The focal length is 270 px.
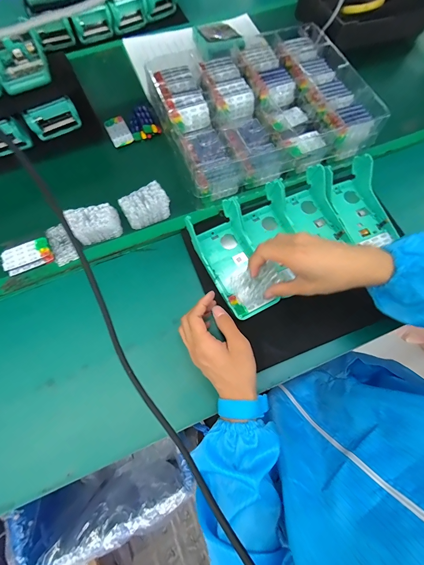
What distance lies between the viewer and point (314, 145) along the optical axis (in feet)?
1.463

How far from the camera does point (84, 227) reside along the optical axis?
39.0 centimetres

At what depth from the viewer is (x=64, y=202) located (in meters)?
0.565

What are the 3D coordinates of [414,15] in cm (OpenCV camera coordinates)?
(43.0, -56.8, 57.4)

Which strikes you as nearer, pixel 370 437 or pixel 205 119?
pixel 370 437

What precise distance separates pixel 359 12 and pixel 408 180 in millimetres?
385

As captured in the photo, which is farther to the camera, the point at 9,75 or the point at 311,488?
the point at 9,75

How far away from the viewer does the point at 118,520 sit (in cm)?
45.1

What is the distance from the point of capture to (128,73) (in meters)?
0.606

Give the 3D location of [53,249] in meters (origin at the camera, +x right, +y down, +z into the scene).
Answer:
(-0.243, -0.050, 0.416)

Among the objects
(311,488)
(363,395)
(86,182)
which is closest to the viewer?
(311,488)

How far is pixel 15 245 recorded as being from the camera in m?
0.427

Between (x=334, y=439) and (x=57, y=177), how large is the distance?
650 millimetres

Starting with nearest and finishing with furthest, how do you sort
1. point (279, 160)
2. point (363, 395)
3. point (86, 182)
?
point (363, 395), point (279, 160), point (86, 182)

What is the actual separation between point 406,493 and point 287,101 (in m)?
0.568

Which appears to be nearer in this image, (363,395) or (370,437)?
(370,437)

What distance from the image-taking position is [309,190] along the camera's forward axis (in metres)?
0.461

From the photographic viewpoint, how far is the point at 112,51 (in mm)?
584

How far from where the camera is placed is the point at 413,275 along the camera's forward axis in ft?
0.964

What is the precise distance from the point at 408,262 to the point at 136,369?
1.319 feet

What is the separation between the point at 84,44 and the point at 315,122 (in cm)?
55.0

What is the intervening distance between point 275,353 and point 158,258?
0.242 meters

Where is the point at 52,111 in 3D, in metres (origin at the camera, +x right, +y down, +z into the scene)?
(-0.261, -0.280, 0.442)
